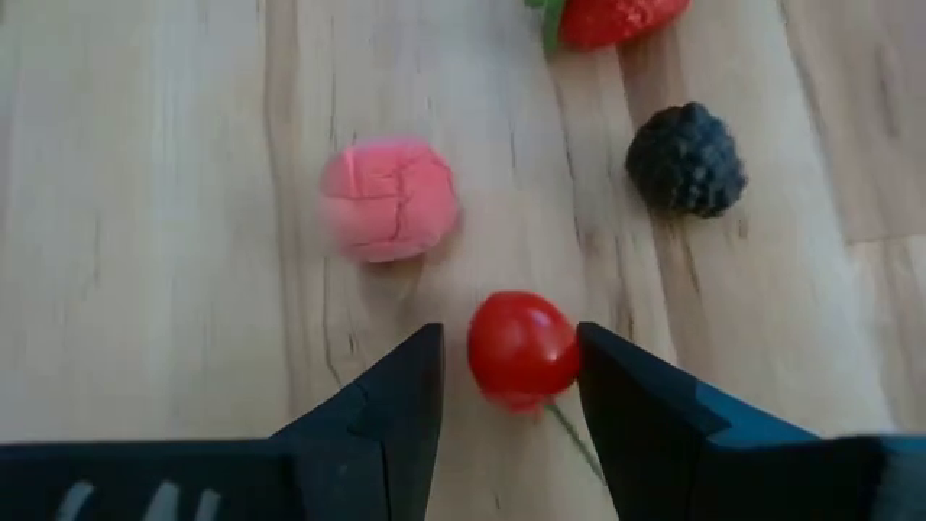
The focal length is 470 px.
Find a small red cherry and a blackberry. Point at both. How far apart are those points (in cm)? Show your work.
Small red cherry: at (521, 348), depth ≈ 9.6 cm
Blackberry: at (687, 157), depth ≈ 10.2 cm
Gap in the image plane ≈ 5.5 cm
Depth gap = 10.2 - 9.6 = 0.6 cm
Total distance = √(gap in the image plane² + depth gap²) = √(5.5² + 0.6²) = 5.5 cm
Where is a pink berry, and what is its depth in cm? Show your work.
Location: (388, 198)
Edges: (325, 210), (455, 189)
Apparent size = √((455 - 325)² + (210 - 189)²) = 132 px
True size ≈ 2.9 cm
Distance from the camera = focal length × true size / apparent size = 470 × 2.9 / 132 = 10.3 cm
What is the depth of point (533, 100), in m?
0.122
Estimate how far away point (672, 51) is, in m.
0.121
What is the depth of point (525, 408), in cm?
10.2
